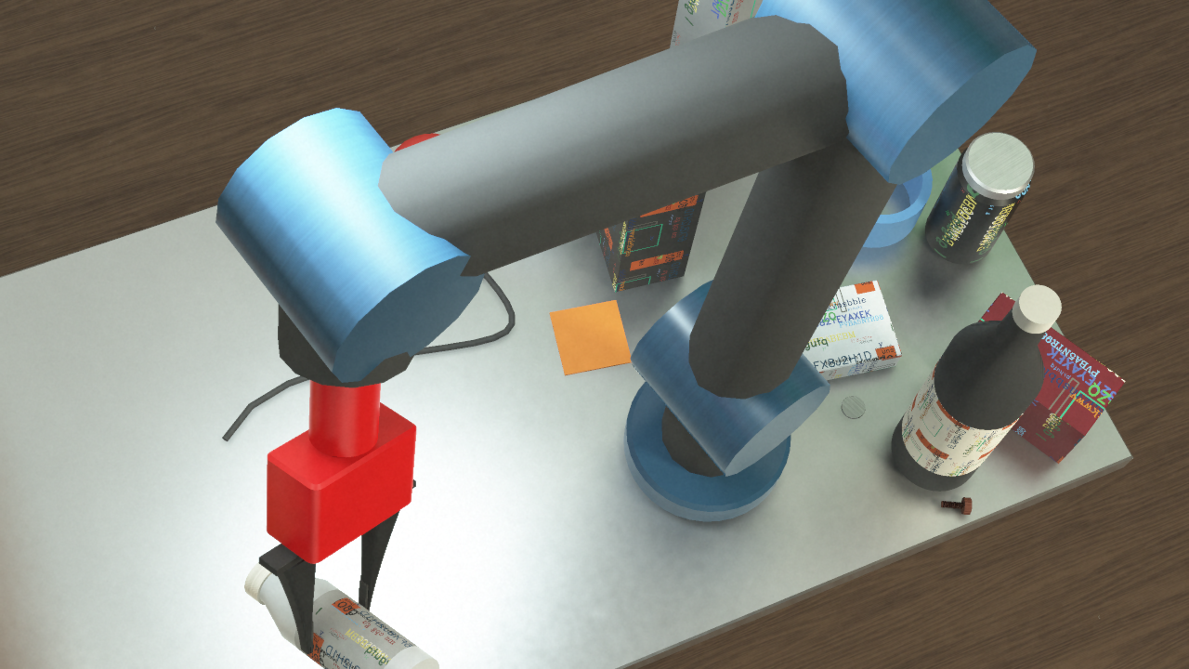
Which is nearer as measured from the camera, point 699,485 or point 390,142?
point 699,485

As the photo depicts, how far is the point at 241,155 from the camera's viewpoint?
7.391 feet

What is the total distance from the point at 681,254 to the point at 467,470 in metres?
0.26

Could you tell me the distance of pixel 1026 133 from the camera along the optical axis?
234.3 cm

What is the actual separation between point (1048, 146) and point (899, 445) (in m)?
0.99

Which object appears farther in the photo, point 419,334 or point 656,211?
point 656,211

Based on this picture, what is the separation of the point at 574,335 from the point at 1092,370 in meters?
0.44

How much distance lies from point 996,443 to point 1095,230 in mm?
982

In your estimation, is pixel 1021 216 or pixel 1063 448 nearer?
pixel 1063 448

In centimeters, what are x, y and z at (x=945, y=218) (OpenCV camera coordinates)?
(30.4, -10.0, 152.2)

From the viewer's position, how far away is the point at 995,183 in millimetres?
1448

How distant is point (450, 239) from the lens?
95.0 cm

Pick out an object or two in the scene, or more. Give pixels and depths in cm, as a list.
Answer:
- tile (590,337): 151.8 cm
- bottle (338,628): 114.1 cm

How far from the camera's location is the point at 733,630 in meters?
2.05

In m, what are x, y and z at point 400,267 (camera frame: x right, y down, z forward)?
(-0.103, -0.036, 0.930)

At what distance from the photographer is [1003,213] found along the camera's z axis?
1.48 meters

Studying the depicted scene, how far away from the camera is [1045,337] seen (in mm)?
1470

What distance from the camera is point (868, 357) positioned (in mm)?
1500
